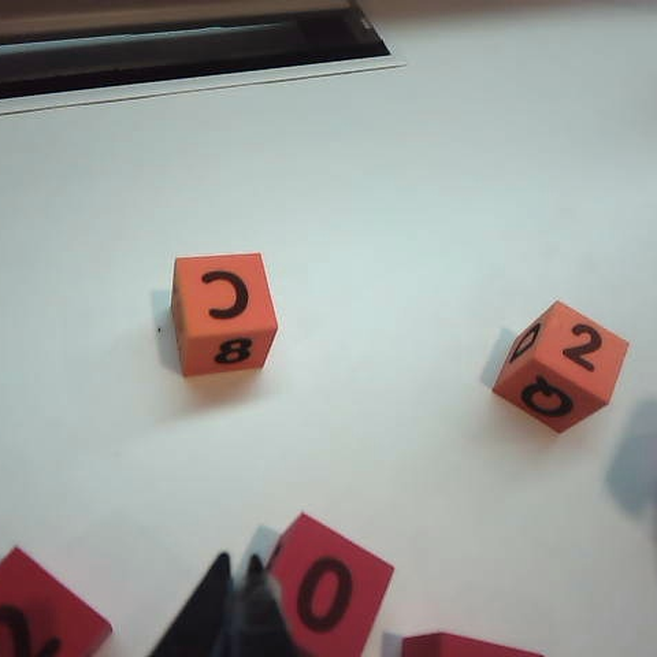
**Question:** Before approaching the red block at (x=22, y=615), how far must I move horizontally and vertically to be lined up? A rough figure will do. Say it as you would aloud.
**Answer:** left: ten centimetres; down: fourteen centimetres

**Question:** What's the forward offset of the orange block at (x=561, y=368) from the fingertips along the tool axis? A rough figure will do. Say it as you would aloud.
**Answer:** twenty-five centimetres

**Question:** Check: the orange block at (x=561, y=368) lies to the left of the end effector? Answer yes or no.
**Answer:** no

